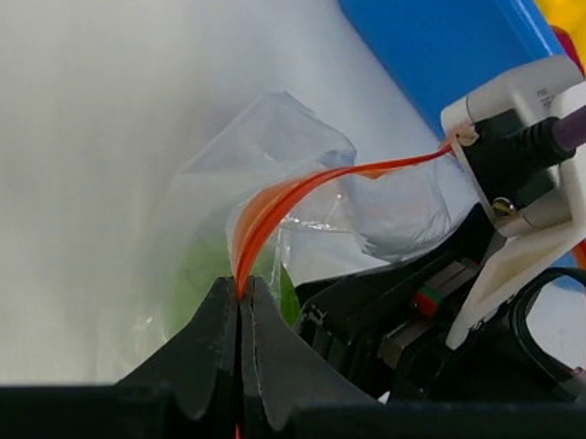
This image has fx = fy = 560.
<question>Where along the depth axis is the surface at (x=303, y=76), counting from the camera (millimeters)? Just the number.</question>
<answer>361</answer>
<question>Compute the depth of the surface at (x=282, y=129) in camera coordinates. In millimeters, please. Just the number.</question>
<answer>341</answer>
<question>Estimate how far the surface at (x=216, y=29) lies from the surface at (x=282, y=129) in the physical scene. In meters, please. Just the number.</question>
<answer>0.071</answer>
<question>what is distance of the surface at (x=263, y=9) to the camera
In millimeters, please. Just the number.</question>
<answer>345</answer>
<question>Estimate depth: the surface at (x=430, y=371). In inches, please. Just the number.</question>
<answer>6.1</answer>
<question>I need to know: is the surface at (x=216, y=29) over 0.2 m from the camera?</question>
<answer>Yes</answer>
